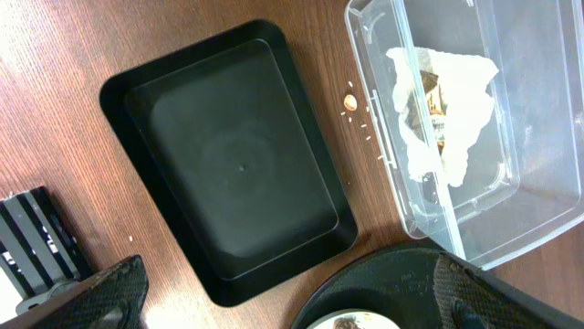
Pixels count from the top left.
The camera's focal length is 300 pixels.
Is the gripper pointing at the shallow black tray at x=207, y=110 tightly enough, meaning within 40mm? Yes or no?
Answer:
no
how far is the shallow black tray at x=207, y=110 in front of gripper along the direction its pointing
Reply in plain English.
Answer:
Projected onto the approach axis, the distance from the fingertips to the shallow black tray at x=207, y=110 comes to 251mm.
